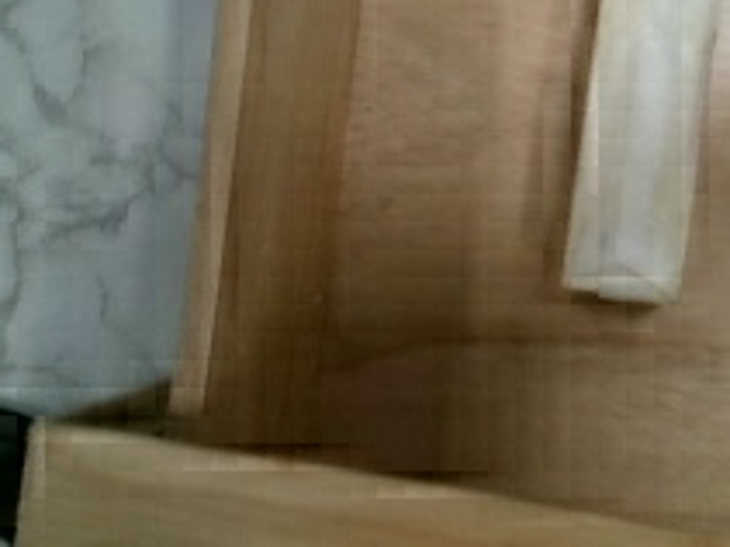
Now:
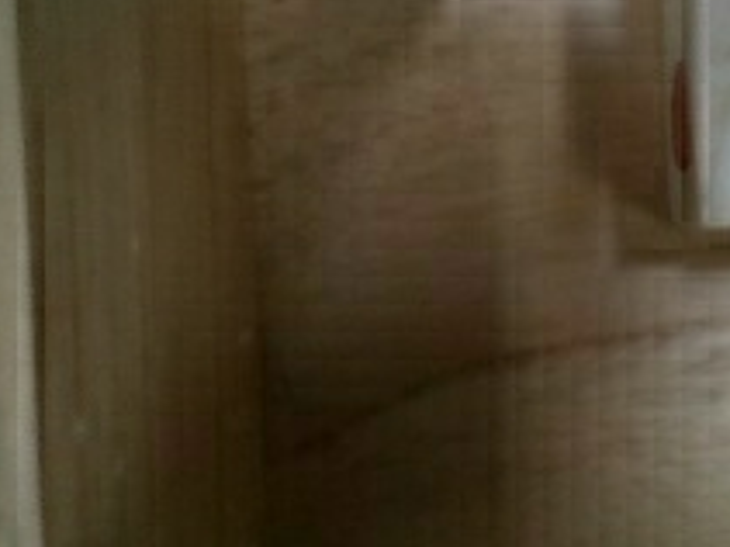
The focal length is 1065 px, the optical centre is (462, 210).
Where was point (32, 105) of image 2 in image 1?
[233, 187]
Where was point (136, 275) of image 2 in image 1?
[264, 261]
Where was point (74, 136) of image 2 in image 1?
[247, 198]
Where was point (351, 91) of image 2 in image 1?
[402, 169]
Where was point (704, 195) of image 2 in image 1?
[565, 269]
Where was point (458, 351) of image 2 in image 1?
[436, 329]
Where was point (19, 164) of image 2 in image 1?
[224, 212]
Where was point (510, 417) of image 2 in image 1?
[458, 372]
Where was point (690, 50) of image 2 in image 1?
[574, 191]
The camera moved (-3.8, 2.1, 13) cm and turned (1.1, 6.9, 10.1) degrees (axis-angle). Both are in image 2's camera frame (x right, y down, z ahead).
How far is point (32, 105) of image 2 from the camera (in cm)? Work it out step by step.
In image 1: (233, 187)
Lens distortion: small
Corrected for the turn = (233, 187) rotated by (-1.1, -6.9, -10.1) degrees = (97, 260)
Disparity in y = 260 - 105 = 155 px
Pixels from centre = 260 - 210 = 50 px
Depth = (focal length * move down - pixels from centre * move ahead) / disparity = (1065 * 2.1 - 50 * 13) / 155 = (2236.5 - 650) / 155 = 1586.5 / 155 = 10.2 cm
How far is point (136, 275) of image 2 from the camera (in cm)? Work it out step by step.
In image 1: (264, 261)
Lens distortion: small
Corrected for the turn = (264, 261) rotated by (-1.1, -6.9, -10.1) degrees = (142, 330)
Disparity in y = 330 - 275 = 55 px
Pixels from centre = 330 - 210 = 120 px
Depth = (focal length * move down - pixels from centre * move ahead) / disparity = (1065 * 2.1 - 120 * 13) / 55 = (2236.5 - 1560) / 55 = 676.5 / 55 = 12.3 cm
